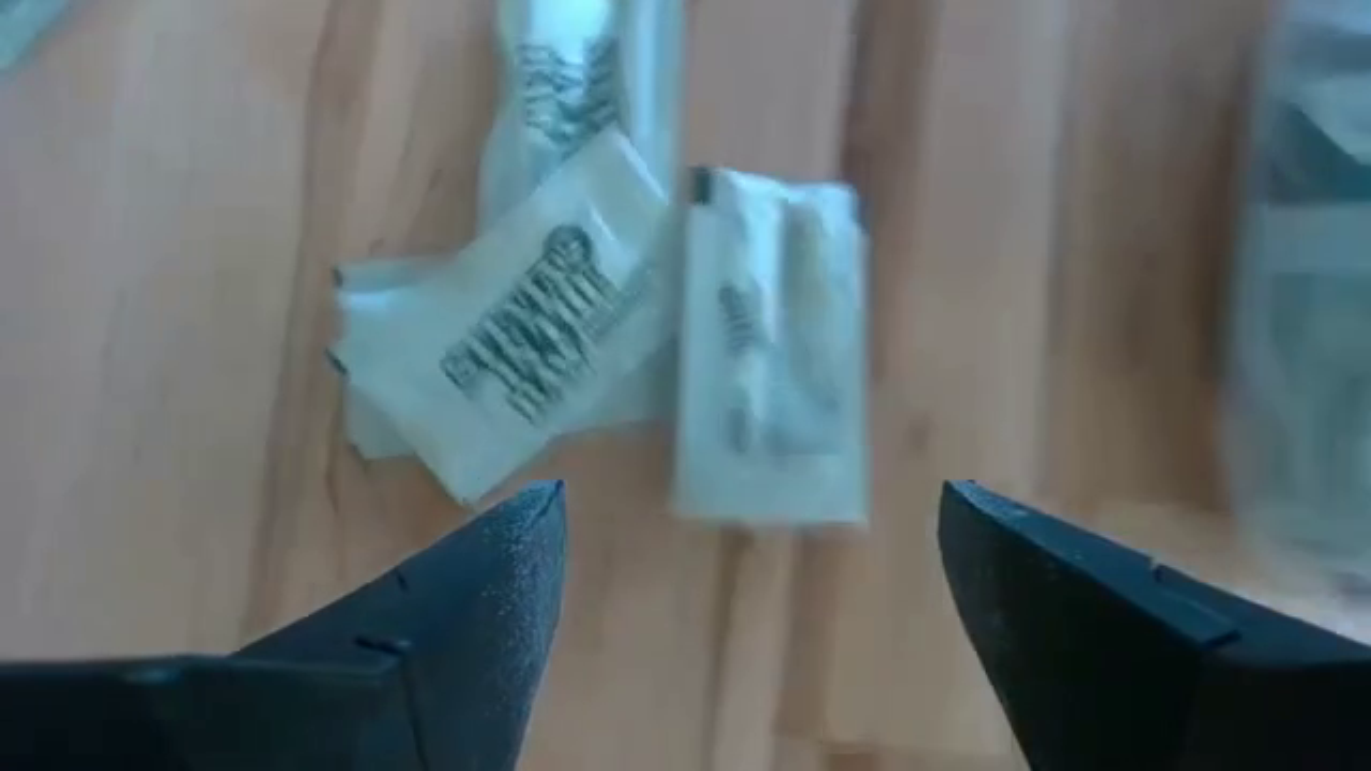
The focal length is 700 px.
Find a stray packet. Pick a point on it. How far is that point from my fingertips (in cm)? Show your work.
Where the fingertips would meet: pixel (759, 506), depth ≈ 10.9 cm
Stray packet: pixel (774, 461), depth ≈ 12.9 cm
Forward = object depth − fingertip depth = 12.9 − 10.9 = 2.0 cm
Right of the fingertips ≈ 0.5 cm
Down from the fingertips ≈ -0.5 cm
Straight-line distance = √(forward² + right² + down²) = √(2.0² + 0.5² + (-0.5)²) = 2.1 cm
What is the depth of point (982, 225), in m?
0.138
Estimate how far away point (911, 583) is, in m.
0.131
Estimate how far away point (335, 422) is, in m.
0.126
